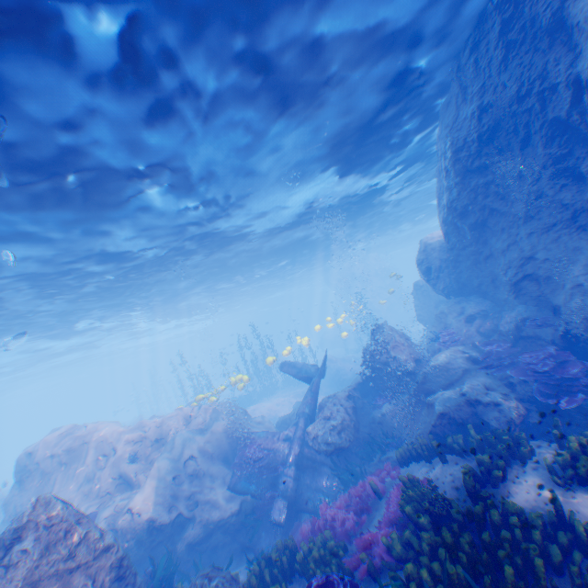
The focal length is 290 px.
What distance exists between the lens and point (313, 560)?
674 centimetres

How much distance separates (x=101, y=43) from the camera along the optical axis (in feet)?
18.1

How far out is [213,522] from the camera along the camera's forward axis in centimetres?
1123

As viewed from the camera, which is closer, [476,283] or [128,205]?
[128,205]

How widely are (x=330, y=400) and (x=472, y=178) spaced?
11.2m

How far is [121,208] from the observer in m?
10.8

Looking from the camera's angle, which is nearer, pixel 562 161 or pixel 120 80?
pixel 120 80

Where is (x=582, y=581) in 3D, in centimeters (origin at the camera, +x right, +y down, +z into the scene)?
(437, 434, 444)

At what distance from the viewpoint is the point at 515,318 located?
1111 centimetres

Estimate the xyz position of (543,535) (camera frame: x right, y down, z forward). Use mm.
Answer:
(4146, 4009, 4887)

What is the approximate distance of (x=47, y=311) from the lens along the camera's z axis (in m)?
19.1

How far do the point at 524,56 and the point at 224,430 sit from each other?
1755 centimetres

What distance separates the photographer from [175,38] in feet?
19.2

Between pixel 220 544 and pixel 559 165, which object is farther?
pixel 220 544

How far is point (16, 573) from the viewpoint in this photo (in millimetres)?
6062

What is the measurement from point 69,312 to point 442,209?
80.2 ft

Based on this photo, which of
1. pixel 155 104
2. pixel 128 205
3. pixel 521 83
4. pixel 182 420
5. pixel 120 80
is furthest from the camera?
pixel 182 420

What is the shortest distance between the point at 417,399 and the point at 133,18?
14.3 metres

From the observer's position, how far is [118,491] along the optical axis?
1325 centimetres

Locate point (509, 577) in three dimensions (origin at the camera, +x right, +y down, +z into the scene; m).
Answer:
(3.05, 4.01, 4.16)

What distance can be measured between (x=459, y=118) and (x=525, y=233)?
4.61m

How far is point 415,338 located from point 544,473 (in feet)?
98.0

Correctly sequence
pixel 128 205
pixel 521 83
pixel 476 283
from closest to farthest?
pixel 521 83
pixel 128 205
pixel 476 283
